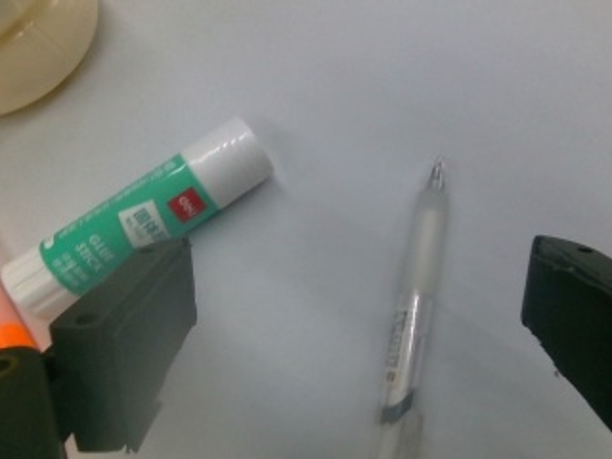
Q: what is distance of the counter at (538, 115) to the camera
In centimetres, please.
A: 16.4 cm.
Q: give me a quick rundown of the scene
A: A glue stick and a clear pen are lying on a pale, plain surface between dark gripper fingers. Part of a round cream-coloured object shows in the top left corner, and something orange is cut off at the left edge.
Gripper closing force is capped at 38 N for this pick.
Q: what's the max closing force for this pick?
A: 38 N
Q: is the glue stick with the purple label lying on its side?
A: It is lying on its side, but its label is green, not purple.
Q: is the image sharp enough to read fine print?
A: Not really, the image is a bit soft and grainy, so the smallest print is hard to read.
